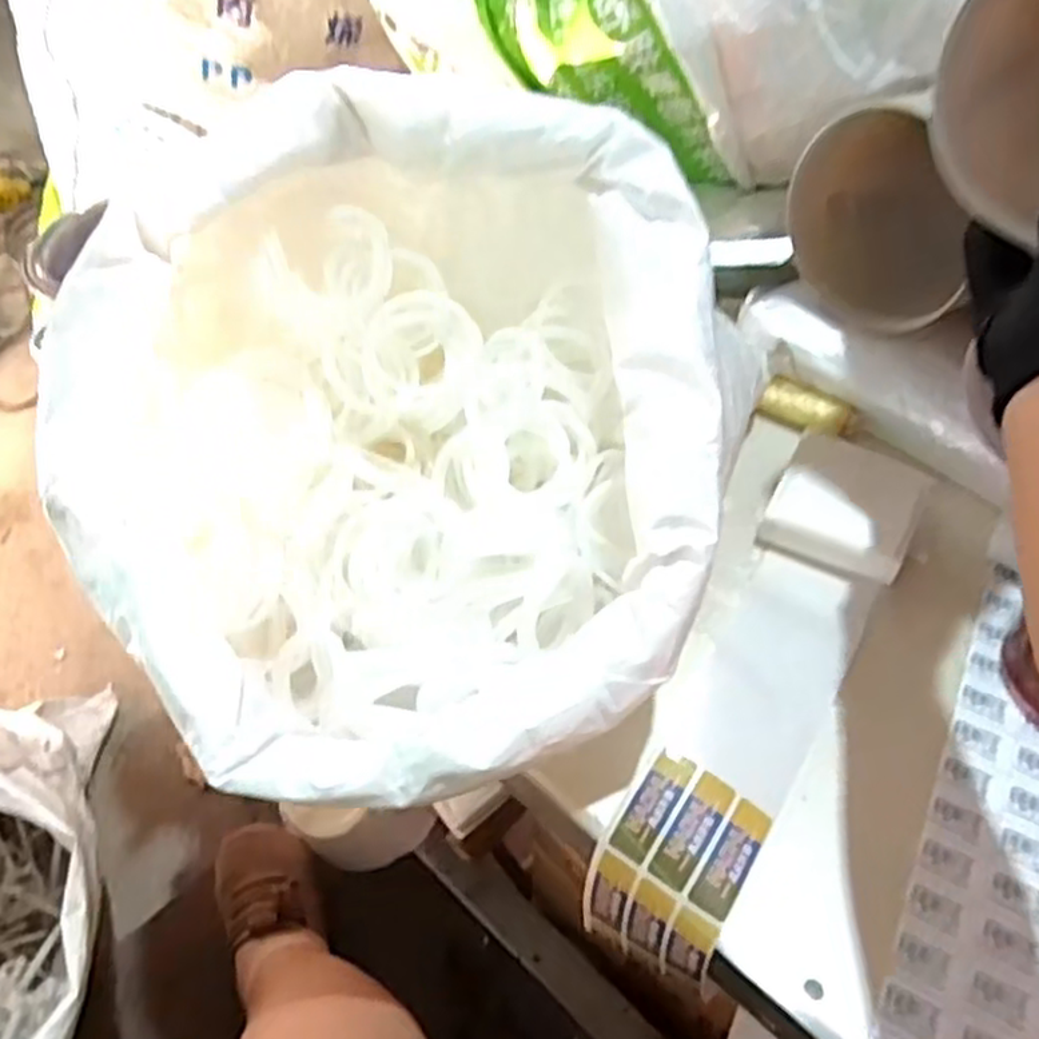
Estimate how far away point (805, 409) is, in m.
0.66
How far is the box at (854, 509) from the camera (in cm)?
60.3
